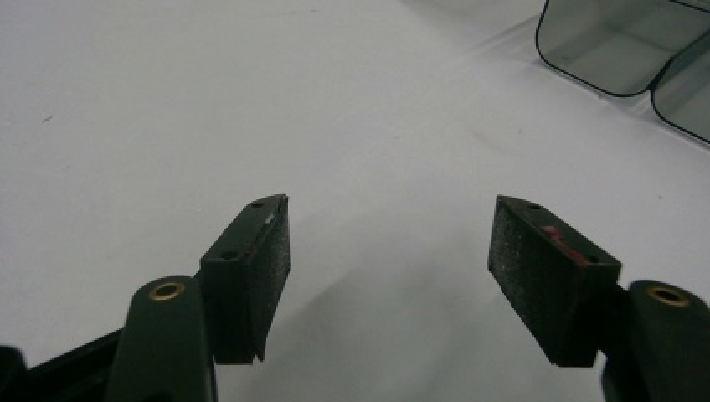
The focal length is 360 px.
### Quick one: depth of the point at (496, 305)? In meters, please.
0.12 meters

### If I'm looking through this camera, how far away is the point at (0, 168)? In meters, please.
0.16 meters

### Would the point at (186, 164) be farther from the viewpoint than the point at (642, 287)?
Yes

